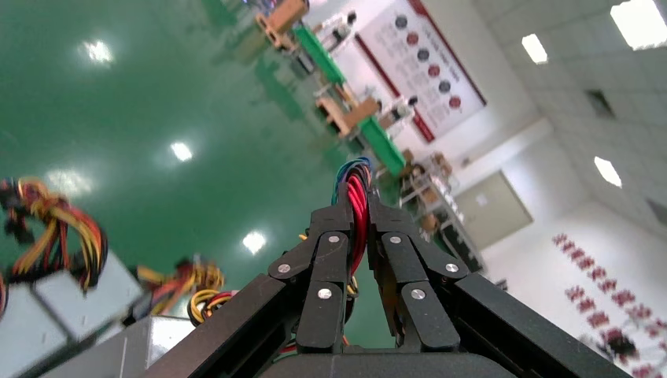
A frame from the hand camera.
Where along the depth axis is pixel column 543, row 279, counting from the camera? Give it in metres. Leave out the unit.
6.427
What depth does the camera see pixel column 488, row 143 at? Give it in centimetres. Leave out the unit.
736.4
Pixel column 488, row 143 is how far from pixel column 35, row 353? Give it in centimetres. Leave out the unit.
799.8
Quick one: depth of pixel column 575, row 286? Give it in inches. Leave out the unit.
237.1
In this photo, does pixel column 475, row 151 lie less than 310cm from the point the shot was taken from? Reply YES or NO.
NO
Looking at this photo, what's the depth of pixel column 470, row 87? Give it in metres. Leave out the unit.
6.947
